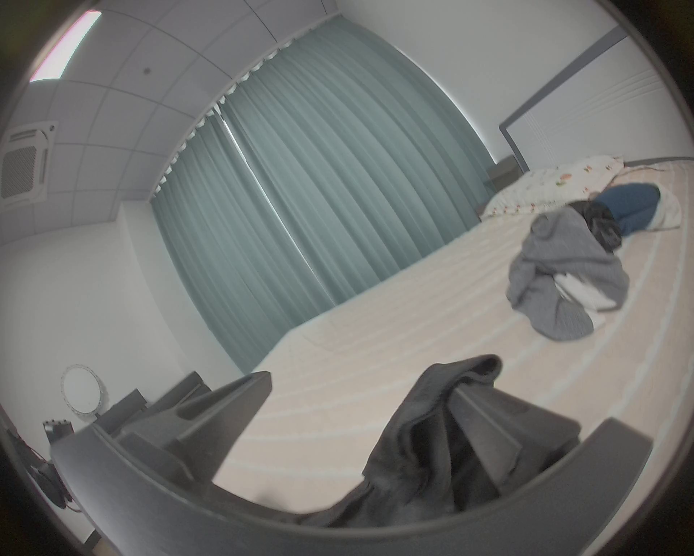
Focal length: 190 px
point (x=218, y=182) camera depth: 1.50m
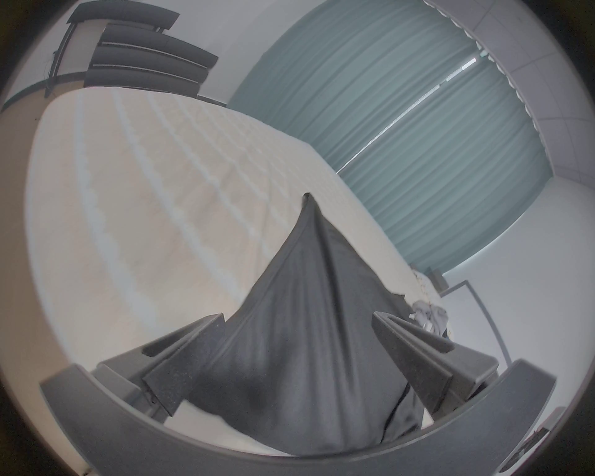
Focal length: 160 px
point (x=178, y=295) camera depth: 0.11m
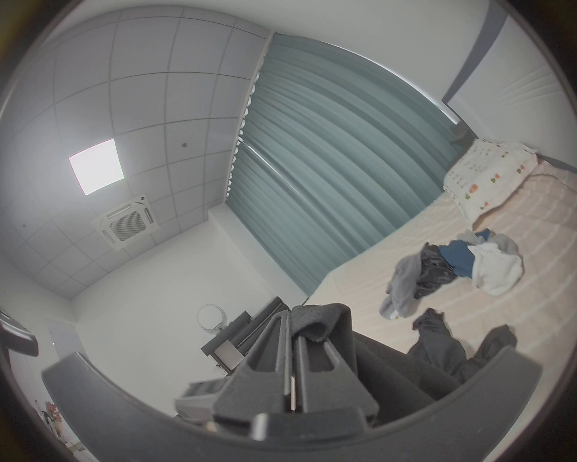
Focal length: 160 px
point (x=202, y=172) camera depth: 2.35m
